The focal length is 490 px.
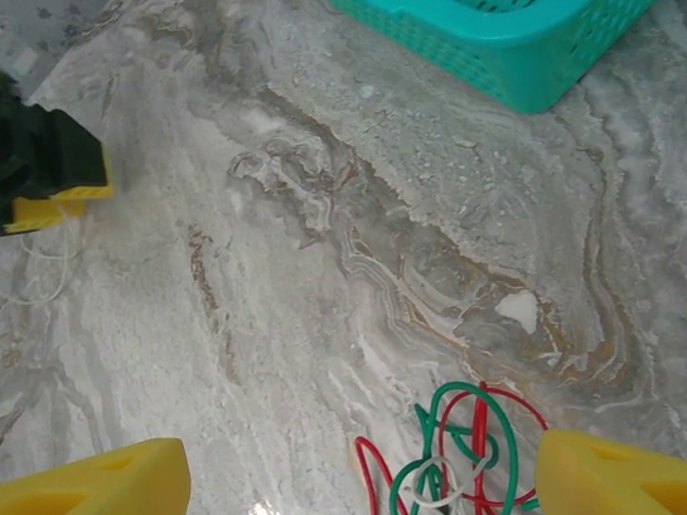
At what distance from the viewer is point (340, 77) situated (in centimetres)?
34.4

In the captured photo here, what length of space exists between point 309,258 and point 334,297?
32 millimetres

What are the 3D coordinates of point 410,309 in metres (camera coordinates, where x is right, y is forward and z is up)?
(0.036, 0.260, -0.028)

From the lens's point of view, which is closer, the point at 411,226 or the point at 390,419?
the point at 390,419

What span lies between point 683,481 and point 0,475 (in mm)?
407

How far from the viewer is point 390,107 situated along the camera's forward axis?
317 mm

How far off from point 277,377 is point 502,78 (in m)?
0.196

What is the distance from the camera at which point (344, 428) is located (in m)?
0.251

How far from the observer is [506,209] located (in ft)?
0.852

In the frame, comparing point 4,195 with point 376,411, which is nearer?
point 376,411

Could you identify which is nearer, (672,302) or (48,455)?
(672,302)

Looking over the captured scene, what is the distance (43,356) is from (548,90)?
378 millimetres

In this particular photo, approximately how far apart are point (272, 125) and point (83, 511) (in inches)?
12.44

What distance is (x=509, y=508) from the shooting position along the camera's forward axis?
0.197 m

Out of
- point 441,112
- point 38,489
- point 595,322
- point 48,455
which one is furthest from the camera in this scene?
point 48,455

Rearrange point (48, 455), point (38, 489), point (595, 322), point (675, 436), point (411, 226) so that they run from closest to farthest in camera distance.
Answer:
point (38, 489), point (675, 436), point (595, 322), point (411, 226), point (48, 455)

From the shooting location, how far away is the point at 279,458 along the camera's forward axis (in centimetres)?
25.9

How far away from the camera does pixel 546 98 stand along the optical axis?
25.6 centimetres

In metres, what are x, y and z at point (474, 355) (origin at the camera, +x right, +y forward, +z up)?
(0.064, 0.238, -0.048)

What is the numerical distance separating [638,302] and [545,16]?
13.1 centimetres

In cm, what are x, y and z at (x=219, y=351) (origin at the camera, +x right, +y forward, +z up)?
(-7.5, 30.0, -5.8)

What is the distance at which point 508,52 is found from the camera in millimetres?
204

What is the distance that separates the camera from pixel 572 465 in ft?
0.253
